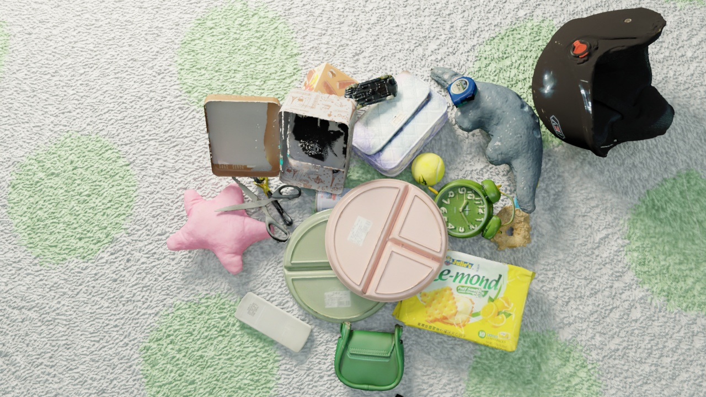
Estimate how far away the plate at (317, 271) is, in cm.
97.1
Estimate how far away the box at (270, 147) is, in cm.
93.6
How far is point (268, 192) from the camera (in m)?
1.008
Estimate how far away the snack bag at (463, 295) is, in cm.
96.1
